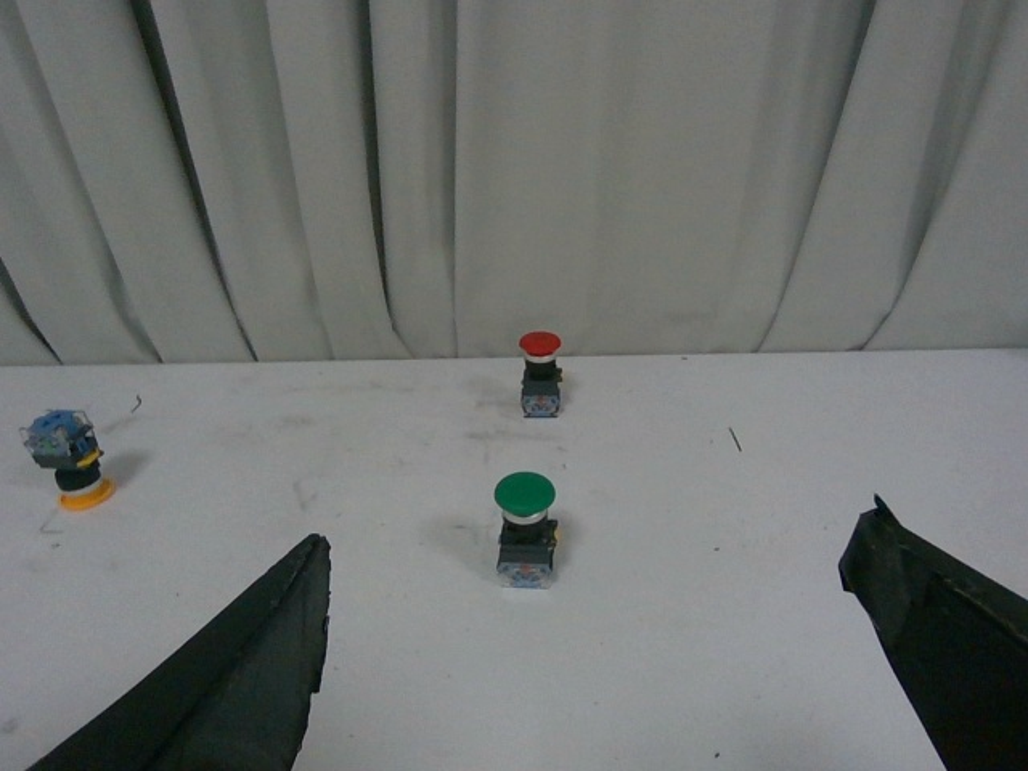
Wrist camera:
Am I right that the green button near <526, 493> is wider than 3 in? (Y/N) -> N
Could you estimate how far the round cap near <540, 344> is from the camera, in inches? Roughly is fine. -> about 23 in
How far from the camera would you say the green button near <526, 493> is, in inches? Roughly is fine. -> about 16 in
